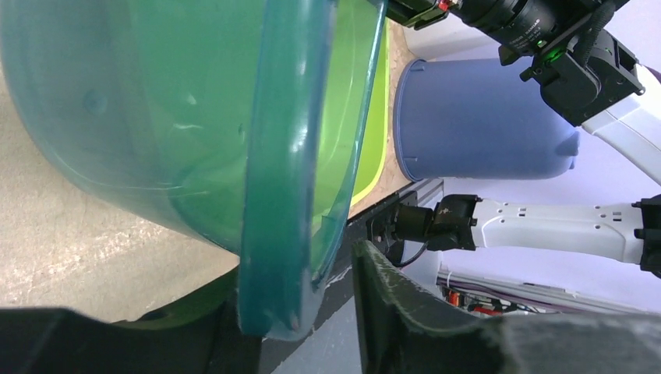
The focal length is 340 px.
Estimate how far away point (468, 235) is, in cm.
50.2
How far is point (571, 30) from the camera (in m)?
0.279
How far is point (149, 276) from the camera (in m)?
0.254
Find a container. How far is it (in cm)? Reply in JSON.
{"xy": [478, 128], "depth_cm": 53.1}
